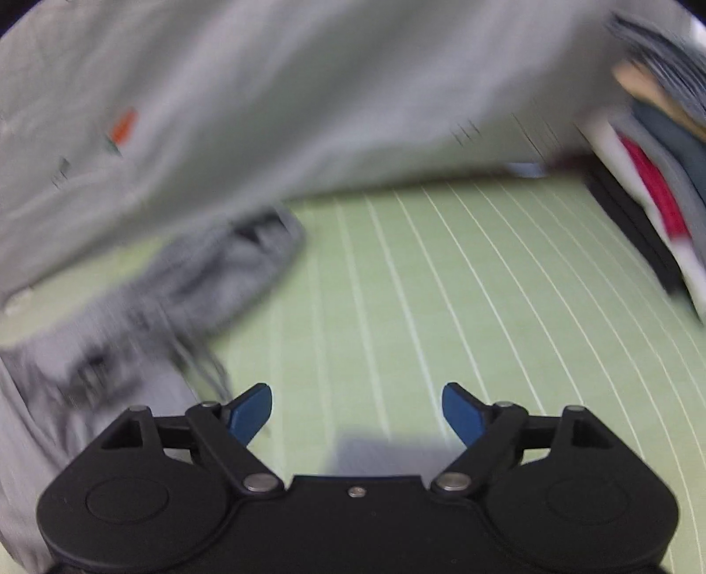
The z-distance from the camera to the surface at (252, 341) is 29.2 cm.
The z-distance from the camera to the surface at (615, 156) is 32.1 cm.
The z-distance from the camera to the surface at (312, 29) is 25.2 cm.
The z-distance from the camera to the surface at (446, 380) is 24.7 cm.
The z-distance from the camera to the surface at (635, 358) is 22.8 cm.
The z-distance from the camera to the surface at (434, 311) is 29.4 cm.
